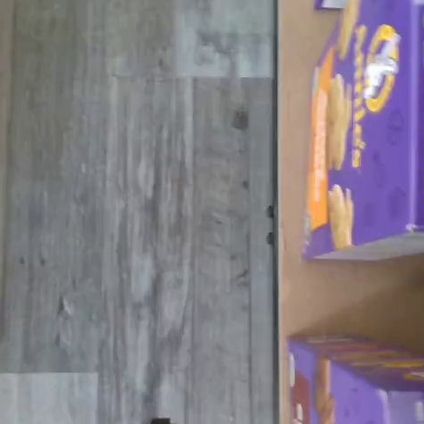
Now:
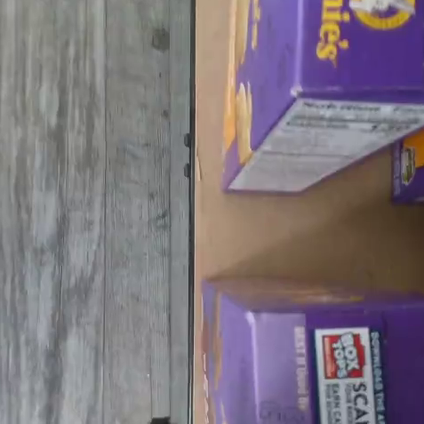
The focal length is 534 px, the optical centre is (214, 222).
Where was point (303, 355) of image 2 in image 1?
[423, 422]
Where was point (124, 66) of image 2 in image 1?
[209, 144]
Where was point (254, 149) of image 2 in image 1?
[355, 244]
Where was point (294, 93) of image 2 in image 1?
[409, 228]
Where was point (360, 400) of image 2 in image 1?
out of view
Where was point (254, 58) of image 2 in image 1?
[357, 175]
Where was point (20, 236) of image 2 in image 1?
[121, 293]
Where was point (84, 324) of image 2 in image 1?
[175, 371]
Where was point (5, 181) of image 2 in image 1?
[109, 245]
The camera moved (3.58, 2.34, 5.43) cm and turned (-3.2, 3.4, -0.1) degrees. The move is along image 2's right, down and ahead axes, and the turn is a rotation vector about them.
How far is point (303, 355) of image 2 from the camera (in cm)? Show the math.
Match in image 1: (423, 422)
Lens distortion: small
Without the rotation = (423, 422) rotated by (3.2, -3.4, 0.1) degrees = (383, 385)
Shift in x = 383 - 303 = 80 px
Pixels from centre = 383 - 214 = 169 px
Depth = (focal length * move right - pixels from centre * move ahead) / shift = (534 * 3.58 - 169 * 5.43) / 80 = (1911.72 - 917.67) / 80 = 994.05 / 80 = 12.4 cm
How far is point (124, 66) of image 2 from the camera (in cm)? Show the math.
Match in image 1: (209, 144)
Lens distortion: small
Without the rotation = (209, 144) rotated by (3.2, -3.4, 0.1) degrees = (177, 113)
Shift in x = 177 - 124 = 53 px
Pixels from centre = 177 - 214 = -37 px
Depth = (focal length * move right - pixels from centre * move ahead) / shift = (534 * 3.58 - (-37) * 5.43) / 53 = (1911.72 - (-200.91)) / 53 = 2112.63 / 53 = 39.9 cm
